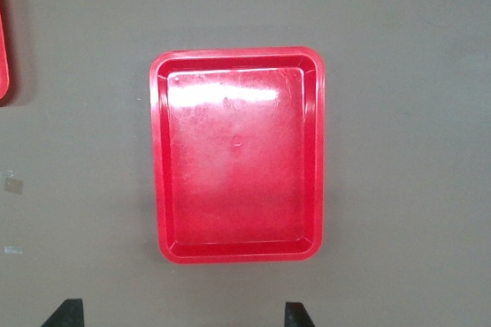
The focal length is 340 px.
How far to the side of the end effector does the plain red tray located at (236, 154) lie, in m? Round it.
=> Should be 0.06 meters to the right.
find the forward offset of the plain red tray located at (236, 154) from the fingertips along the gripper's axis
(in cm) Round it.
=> 41 centimeters in the pointing direction.
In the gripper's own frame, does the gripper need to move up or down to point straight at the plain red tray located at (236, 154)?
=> Move up.
